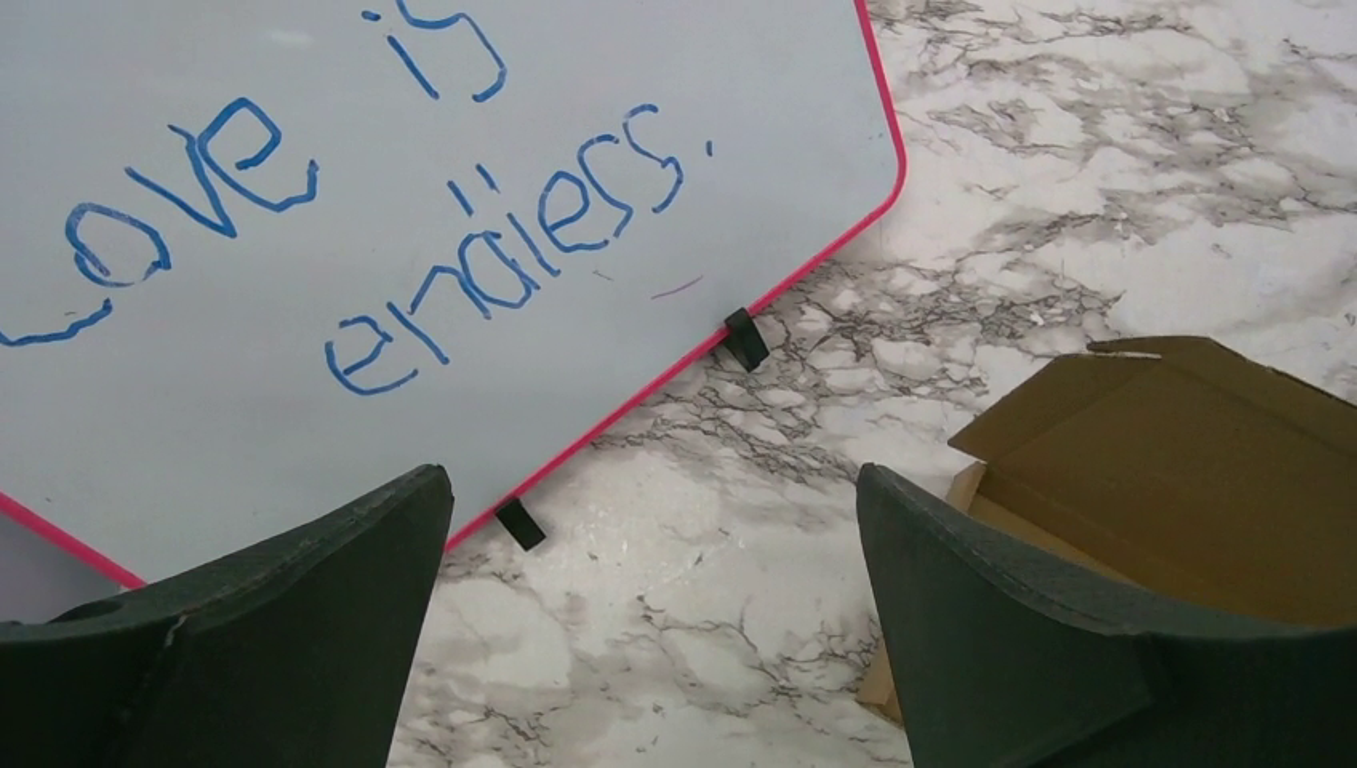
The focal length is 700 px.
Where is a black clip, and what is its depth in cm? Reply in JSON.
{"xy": [741, 343], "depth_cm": 36.6}
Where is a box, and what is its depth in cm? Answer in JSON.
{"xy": [1165, 468], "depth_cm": 26.1}
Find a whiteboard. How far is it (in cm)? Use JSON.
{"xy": [392, 223], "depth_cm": 27.6}
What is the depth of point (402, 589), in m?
0.12
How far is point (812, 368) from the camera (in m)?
0.40
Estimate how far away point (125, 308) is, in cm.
24.5
